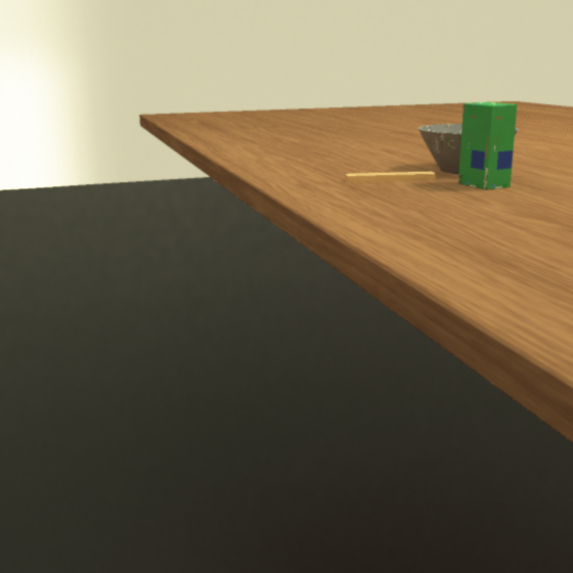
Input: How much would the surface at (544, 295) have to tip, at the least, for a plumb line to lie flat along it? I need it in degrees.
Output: 90
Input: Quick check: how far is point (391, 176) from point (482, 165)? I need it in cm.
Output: 11.1
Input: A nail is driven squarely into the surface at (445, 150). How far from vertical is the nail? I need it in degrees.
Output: 59
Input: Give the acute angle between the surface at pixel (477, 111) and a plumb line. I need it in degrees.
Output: 0
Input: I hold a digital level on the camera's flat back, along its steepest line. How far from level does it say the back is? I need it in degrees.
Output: 72
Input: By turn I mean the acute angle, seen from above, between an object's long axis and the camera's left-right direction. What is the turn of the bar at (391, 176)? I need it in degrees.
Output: 5
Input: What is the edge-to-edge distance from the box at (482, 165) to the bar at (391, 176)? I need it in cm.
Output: 3.7
